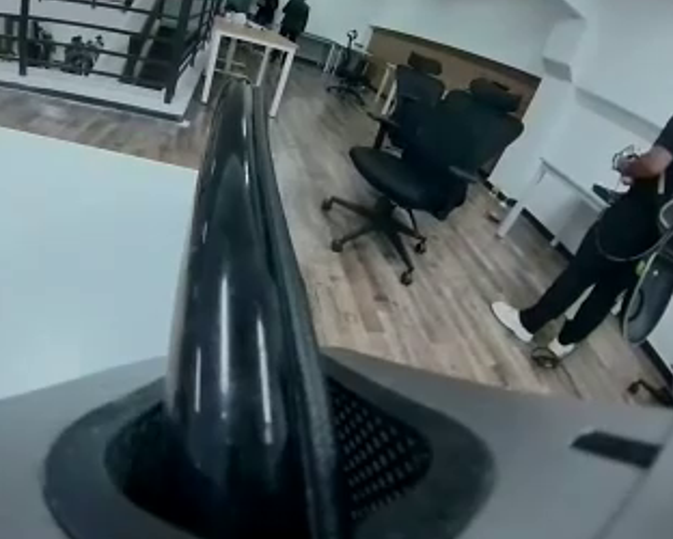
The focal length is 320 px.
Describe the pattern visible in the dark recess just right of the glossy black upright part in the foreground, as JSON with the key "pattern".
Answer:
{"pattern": "a grid of small raised or perforated marks"}
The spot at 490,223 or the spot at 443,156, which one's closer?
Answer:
The spot at 443,156
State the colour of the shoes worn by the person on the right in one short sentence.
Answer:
The shoes are white.
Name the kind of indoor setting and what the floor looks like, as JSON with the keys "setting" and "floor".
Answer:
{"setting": "office-like room", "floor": "wood-look planks"}
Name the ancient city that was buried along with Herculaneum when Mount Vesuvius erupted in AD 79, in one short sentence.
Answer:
The city was Pompeii.
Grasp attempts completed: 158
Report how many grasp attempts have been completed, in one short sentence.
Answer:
158 grasp attempts have been completed.
